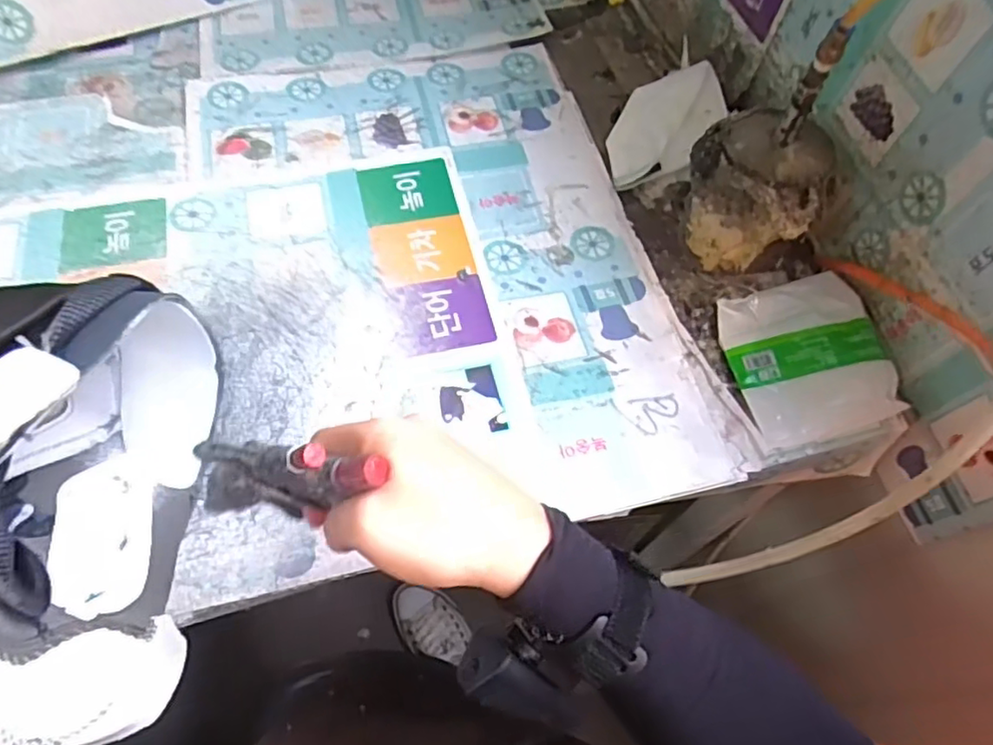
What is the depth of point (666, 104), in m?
0.596
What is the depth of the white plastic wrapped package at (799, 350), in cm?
51.1
